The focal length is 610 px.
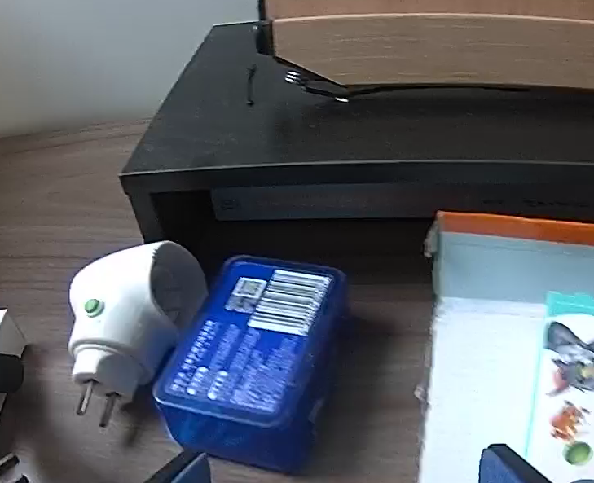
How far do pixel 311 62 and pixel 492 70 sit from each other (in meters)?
0.088

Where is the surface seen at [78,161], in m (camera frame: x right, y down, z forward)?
(-0.170, -0.065, 0.451)

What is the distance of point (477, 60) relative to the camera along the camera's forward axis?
0.277m

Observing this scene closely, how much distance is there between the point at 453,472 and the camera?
218 mm

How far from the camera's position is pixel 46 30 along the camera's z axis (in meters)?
0.458

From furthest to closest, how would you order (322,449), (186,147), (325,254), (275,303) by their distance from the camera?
(325,254)
(186,147)
(275,303)
(322,449)

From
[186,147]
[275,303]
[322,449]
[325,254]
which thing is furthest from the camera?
[325,254]

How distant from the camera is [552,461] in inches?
7.13

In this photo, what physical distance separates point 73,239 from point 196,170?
0.146 meters

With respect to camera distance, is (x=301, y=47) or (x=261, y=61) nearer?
(x=301, y=47)

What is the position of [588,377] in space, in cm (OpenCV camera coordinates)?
(10.9, 4.9, 20.5)

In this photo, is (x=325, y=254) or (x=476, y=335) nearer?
(x=476, y=335)

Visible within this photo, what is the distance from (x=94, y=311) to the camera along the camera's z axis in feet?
0.821

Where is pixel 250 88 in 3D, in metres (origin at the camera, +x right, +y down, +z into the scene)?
(-0.026, -0.083, 0.323)

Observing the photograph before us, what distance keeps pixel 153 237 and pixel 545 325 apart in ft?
0.609

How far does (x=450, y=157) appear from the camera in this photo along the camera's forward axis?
0.252 meters

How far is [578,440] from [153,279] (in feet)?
0.593

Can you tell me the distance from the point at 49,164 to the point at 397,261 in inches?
11.54

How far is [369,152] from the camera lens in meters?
0.261

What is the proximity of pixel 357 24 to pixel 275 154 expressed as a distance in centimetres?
7.7

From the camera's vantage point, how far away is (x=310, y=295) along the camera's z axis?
0.853ft

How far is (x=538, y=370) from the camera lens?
0.698 ft
